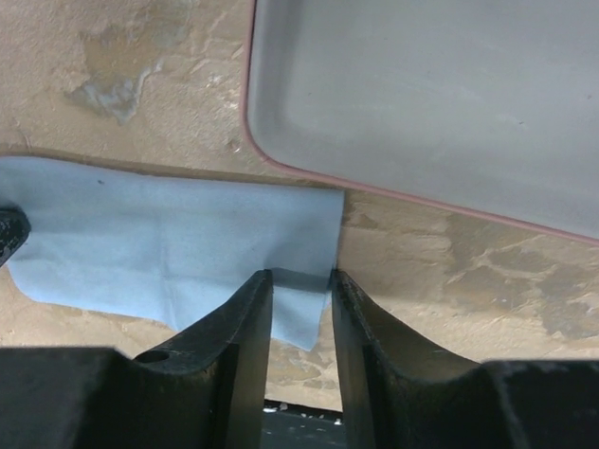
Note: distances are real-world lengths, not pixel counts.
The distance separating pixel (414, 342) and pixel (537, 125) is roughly 6.9 cm.
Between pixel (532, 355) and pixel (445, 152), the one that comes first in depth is pixel (445, 152).
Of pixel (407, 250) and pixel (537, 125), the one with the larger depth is pixel (407, 250).
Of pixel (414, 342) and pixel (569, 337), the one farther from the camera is pixel (569, 337).
